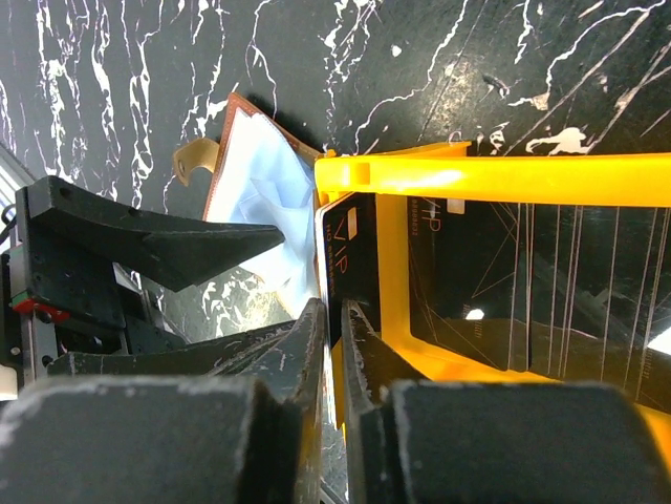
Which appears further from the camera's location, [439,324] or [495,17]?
[439,324]

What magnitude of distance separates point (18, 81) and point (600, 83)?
52.1 cm

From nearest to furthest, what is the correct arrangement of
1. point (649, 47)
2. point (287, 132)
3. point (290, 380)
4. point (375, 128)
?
point (290, 380)
point (649, 47)
point (375, 128)
point (287, 132)

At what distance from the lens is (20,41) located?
0.39 metres

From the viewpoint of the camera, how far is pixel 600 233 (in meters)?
0.15

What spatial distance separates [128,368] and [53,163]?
1.256 ft

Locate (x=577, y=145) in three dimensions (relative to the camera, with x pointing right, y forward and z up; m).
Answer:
(0.089, 0.152, 0.042)

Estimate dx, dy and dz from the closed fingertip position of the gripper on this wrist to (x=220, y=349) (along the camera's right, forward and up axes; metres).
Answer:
(-0.050, 0.031, -0.021)

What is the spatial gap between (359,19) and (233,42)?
0.284 ft

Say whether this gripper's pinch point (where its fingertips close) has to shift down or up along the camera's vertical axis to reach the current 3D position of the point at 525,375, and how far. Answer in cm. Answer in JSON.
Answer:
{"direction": "down", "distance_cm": 3.3}

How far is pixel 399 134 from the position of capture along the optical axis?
0.19 m

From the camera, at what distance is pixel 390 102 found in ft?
0.63

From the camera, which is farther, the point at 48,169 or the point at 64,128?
the point at 48,169

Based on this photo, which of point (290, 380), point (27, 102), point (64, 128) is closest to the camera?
point (290, 380)

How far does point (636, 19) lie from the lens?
5.23 inches

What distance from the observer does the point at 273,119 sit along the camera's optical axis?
0.24 meters

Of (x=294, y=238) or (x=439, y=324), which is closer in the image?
(x=439, y=324)

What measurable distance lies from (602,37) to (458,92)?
0.171 feet

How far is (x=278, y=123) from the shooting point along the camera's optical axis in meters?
0.23

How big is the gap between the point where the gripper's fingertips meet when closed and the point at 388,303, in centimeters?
4.0

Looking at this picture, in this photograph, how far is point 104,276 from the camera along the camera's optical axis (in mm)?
198

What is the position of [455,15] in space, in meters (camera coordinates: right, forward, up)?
(0.047, 0.163, 0.097)

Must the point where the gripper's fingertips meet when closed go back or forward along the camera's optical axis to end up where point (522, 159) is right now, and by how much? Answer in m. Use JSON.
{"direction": "back", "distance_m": 0.058}

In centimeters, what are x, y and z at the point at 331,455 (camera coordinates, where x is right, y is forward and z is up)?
(-0.6, 28.9, -14.0)

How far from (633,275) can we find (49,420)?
0.574 ft

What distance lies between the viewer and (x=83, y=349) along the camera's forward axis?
17.9 centimetres

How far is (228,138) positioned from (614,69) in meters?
0.20
